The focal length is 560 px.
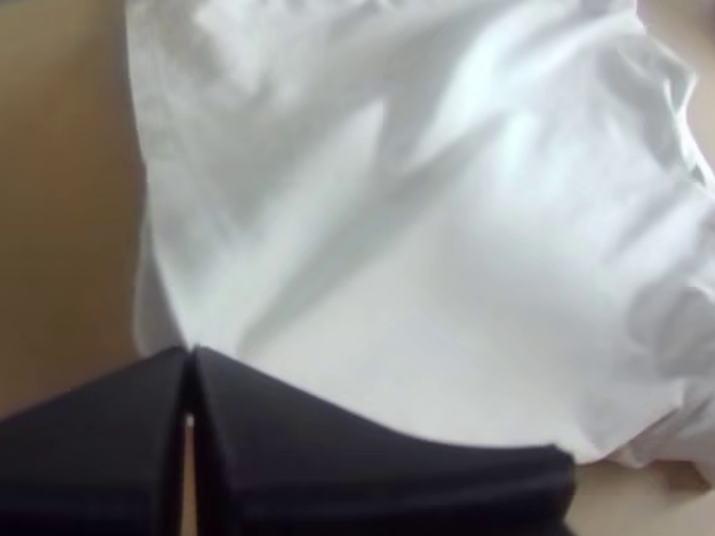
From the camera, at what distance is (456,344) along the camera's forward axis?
14.48 inches

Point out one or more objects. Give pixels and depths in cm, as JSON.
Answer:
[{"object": "t-shirt", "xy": [422, 207], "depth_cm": 39.9}]

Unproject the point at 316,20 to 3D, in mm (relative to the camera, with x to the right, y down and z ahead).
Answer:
(-26, -209, 446)

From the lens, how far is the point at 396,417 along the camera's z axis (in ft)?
1.109

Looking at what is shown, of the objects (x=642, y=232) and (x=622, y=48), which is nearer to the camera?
(x=642, y=232)

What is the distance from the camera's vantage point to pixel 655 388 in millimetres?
380

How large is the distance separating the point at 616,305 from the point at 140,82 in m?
0.413

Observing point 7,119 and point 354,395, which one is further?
point 7,119

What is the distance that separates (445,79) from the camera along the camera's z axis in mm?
431

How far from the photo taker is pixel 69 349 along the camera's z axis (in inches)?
12.82

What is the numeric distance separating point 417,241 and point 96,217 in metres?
0.225

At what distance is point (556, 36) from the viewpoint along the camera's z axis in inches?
19.53

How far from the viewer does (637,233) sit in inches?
17.02

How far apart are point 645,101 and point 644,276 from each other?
0.581 feet

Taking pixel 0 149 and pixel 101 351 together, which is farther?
pixel 0 149

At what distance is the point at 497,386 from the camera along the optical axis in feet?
1.203

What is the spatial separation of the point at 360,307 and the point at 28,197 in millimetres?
252

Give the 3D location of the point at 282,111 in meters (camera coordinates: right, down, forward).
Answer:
(-0.053, -0.115, 0.402)
